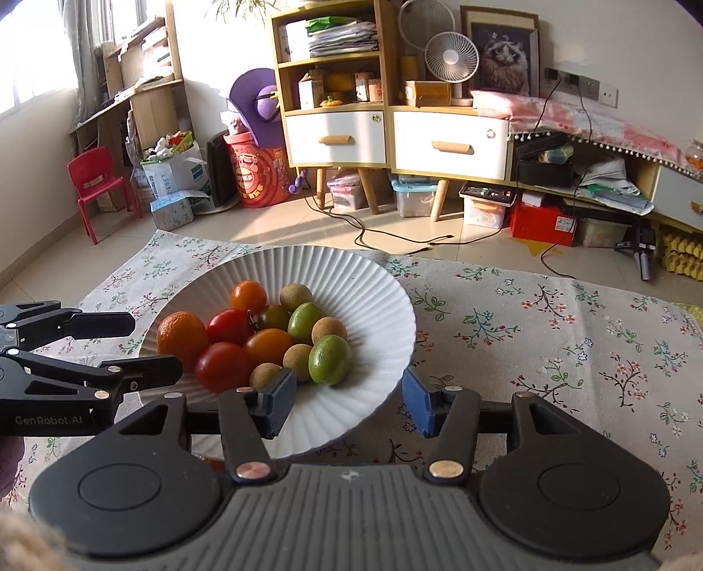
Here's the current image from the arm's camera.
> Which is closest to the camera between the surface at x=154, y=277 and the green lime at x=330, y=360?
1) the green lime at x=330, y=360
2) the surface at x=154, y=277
1
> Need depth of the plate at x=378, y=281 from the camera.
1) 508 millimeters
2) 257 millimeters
2
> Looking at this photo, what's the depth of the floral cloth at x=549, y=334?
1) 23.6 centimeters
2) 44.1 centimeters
1
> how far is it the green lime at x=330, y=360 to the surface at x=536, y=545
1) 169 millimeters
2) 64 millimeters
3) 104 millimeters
1
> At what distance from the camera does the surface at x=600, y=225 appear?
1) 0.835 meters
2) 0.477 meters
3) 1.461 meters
1
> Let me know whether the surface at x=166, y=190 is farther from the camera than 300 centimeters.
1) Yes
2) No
2
